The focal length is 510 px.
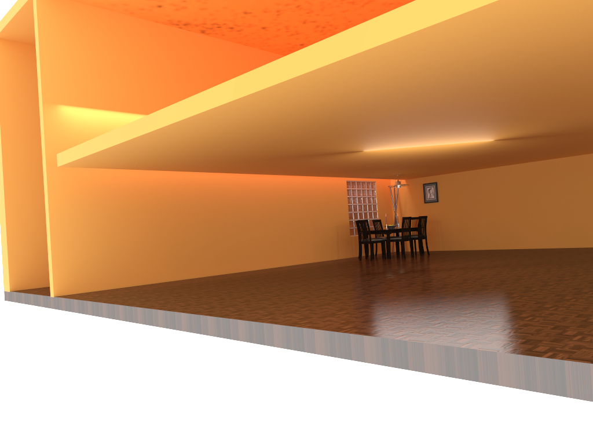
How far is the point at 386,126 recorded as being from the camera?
18.0 feet

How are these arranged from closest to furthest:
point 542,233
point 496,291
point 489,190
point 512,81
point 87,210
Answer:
point 512,81 < point 496,291 < point 87,210 < point 542,233 < point 489,190

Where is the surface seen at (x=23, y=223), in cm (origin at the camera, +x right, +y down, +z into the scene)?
(-458, 2, 862)

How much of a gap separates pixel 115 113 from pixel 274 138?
3292 mm

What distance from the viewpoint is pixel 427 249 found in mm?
10569

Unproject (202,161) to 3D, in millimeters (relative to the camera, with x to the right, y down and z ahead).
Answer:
(-1307, -841, 7134)

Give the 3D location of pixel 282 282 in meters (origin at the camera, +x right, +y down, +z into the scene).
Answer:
(-0.19, 0.80, 6.82)

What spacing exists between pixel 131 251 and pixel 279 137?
3439 mm

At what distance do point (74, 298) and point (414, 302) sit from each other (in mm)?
4442

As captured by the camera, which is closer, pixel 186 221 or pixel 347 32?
pixel 347 32

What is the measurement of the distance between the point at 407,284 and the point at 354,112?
2.03 metres

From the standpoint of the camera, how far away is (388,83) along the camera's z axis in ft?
12.5

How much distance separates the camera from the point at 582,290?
4.39m

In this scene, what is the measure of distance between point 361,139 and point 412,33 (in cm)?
332

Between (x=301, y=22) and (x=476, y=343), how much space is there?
7.26m

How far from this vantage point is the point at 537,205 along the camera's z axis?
33.2ft

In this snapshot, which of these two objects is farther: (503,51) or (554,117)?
(554,117)

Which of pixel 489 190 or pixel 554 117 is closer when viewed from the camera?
pixel 554 117

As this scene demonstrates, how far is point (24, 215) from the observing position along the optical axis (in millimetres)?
8640

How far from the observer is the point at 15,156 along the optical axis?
28.2 ft

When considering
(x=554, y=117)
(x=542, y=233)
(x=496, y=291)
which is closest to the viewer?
(x=496, y=291)

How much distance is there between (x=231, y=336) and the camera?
13.5 feet

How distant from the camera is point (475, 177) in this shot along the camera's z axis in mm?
11003
